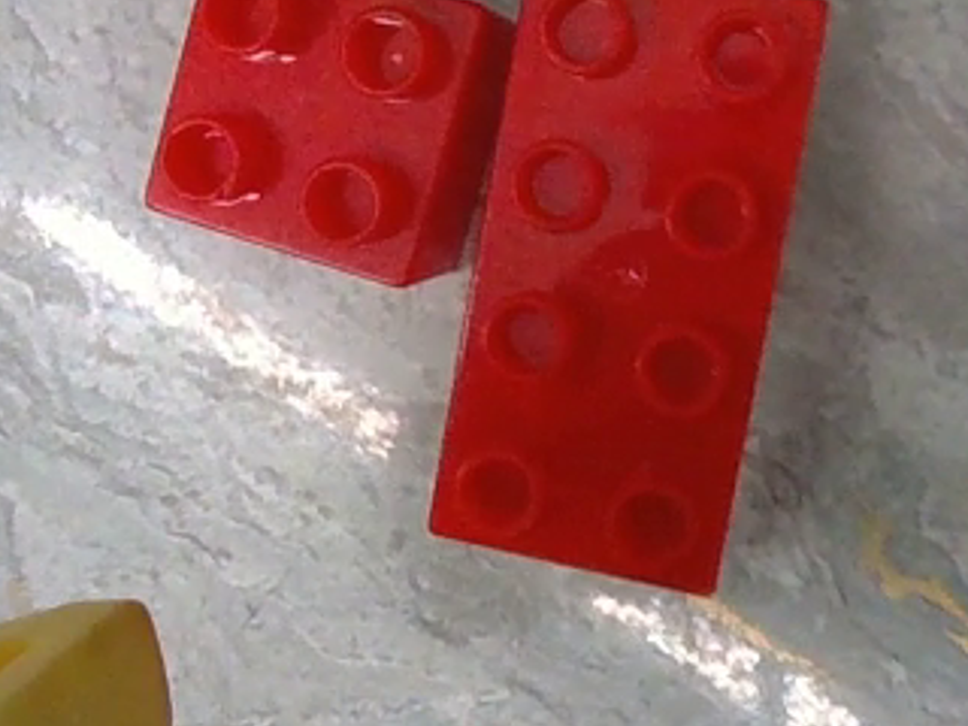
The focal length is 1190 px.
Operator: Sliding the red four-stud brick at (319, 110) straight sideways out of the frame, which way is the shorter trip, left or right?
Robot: left
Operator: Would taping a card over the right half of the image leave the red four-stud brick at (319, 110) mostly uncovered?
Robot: yes
